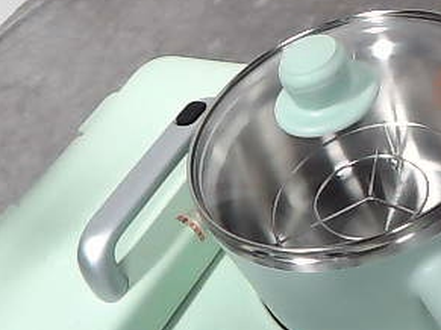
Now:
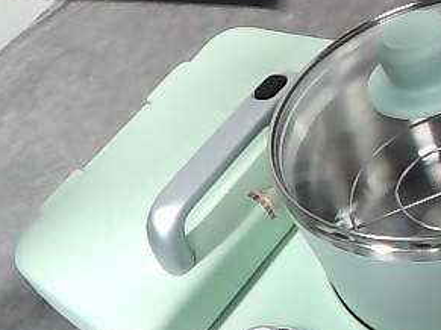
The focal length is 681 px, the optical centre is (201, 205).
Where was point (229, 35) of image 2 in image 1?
[155, 64]
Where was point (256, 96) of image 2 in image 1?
[179, 122]
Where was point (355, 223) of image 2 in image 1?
[278, 238]
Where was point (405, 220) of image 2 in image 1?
[323, 232]
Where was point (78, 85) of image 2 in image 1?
[13, 120]
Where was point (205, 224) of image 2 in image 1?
[136, 250]
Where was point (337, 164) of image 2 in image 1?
[257, 184]
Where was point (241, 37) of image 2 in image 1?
[166, 65]
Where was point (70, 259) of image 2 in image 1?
[6, 294]
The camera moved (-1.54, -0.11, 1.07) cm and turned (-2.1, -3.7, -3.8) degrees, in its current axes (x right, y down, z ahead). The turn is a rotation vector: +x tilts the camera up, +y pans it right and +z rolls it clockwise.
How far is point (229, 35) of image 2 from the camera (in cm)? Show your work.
In image 1: (155, 64)
Lens distortion: small
Corrected for the turn = (155, 64) rotated by (2.1, 3.7, 3.8) degrees = (209, 37)
Parallax in x = 209 - 229 = -20 px
Pixels from centre = 209 - 201 = 8 px
Depth = (focal length * move right - pixels from centre * move ahead) / parallax = (681 * (-1.54) - 8 * 1.07) / (-20) = (-1048.74 - 8.56) / (-20) = -1057.3 / (-20) = 52.9 cm
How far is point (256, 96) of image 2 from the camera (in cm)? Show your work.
In image 1: (179, 122)
Lens distortion: small
Corrected for the turn = (179, 122) rotated by (2.1, 3.7, 3.8) degrees = (229, 97)
Parallax in x = 229 - 256 = -27 px
Pixels from centre = 229 - 201 = 28 px
Depth = (focal length * move right - pixels from centre * move ahead) / parallax = (681 * (-1.54) - 28 * 1.07) / (-27) = (-1048.74 - 29.96) / (-27) = -1078.7 / (-27) = 40.0 cm
